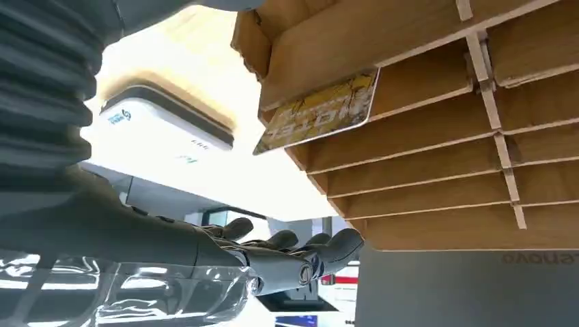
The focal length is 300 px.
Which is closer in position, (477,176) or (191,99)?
(477,176)

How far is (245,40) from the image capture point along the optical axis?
0.159 meters

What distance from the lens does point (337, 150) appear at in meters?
0.177

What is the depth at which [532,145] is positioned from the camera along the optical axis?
0.438ft

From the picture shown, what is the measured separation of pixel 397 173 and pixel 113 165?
1.515 ft

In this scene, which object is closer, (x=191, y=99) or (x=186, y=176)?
(x=191, y=99)

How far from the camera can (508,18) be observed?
95 millimetres

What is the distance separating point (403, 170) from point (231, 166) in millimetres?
324

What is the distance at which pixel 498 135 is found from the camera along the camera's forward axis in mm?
128

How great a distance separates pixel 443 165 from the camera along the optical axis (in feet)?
0.515

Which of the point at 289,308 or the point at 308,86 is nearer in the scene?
the point at 308,86

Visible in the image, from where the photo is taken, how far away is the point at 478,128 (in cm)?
13.1

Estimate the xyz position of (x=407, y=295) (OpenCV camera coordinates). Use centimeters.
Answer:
(12.0, 13.4, 30.2)

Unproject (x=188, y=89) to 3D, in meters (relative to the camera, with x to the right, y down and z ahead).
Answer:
(-0.097, -0.074, 0.282)

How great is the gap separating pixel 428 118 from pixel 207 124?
0.233 metres

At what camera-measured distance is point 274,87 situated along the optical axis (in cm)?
15.6

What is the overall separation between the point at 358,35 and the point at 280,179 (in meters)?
0.376

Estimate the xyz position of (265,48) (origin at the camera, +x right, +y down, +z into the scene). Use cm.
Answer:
(-1.4, -6.9, 17.2)

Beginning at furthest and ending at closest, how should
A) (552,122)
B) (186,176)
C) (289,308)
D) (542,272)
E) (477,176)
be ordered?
(289,308) → (186,176) → (542,272) → (477,176) → (552,122)

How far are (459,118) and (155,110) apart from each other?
0.244 meters

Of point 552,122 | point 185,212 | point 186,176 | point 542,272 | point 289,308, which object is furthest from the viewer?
point 185,212

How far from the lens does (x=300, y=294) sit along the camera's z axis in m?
1.496

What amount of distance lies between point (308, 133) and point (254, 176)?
38.6 cm
